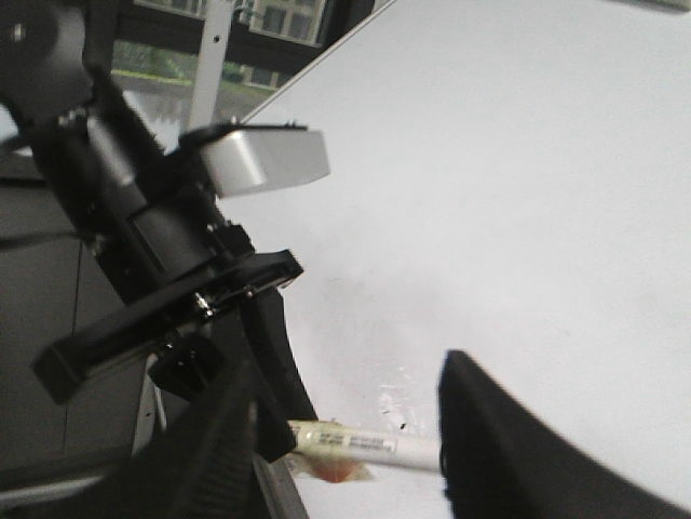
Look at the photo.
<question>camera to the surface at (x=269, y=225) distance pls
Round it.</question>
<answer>approximately 67cm</answer>
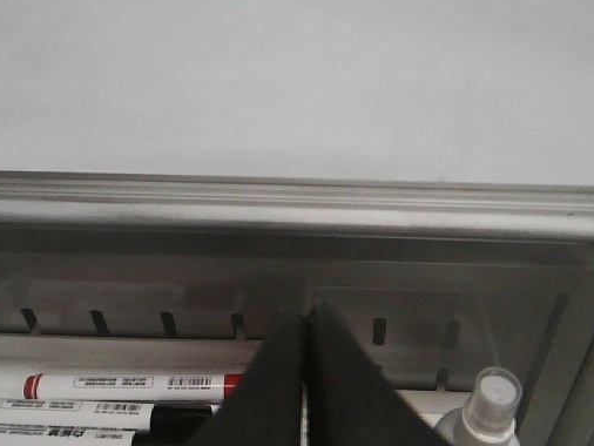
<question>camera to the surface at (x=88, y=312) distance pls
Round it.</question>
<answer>approximately 33cm</answer>
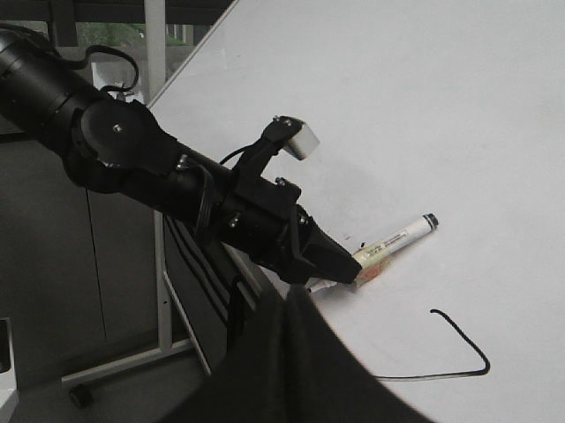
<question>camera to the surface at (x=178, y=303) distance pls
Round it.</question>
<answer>approximately 102cm</answer>
